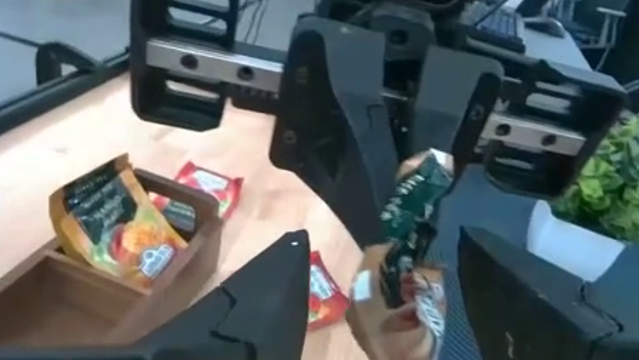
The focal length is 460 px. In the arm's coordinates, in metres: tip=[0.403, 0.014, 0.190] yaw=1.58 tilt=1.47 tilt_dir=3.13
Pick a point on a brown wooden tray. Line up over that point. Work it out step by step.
Brown wooden tray: at (6, 305)
Spot straight below the gripper: (380, 239)
Gap right in the picture ≈ -0.164 m
Gap up in the picture ≈ 0.107 m, after correcting for the viewing angle (in raw pixels, the point is below the landing spot)
Picture right, in the arm's axes = (cos(yaw), sin(yaw)) = (cos(1.58), sin(1.58)) = (-0.009, 1.000)
Picture up, in the arm's axes = (-sin(yaw), cos(yaw)) = (-1.000, -0.009)
Move = gap right × picture right + gap up × picture up = -0.164 × (-0.009, 1.000) + 0.107 × (-1.000, -0.009) = (-0.106, -0.165) m
Target = tip + move = (0.403, 0.014) + (-0.106, -0.165) = (0.297, -0.151) m
Length of the move = √((-0.106)² + (-0.165)²) = 0.196 m
Already lined up (within 0.02 m)? 0.196 ≥ 0.02, so no
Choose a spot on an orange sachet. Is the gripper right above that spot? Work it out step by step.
Orange sachet: at (111, 219)
Spot straight below the gripper: (380, 239)
Gap right in the picture ≈ -0.128 m
Gap up in the picture ≈ 0.158 m
Picture right, in the arm's axes = (cos(yaw), sin(yaw)) = (cos(1.58), sin(1.58)) = (-0.009, 1.000)
Picture up, in the arm's axes = (-sin(yaw), cos(yaw)) = (-1.000, -0.009)
Move = gap right × picture right + gap up × picture up = -0.128 × (-0.009, 1.000) + 0.158 × (-1.000, -0.009) = (-0.157, -0.129) m
Target = tip + move = (0.403, 0.014) + (-0.157, -0.129) = (0.246, -0.115) m
Length of the move = √((-0.157)² + (-0.129)²) = 0.203 m
Lined up (within 0.02 m)? 0.203 ≥ 0.02, so no
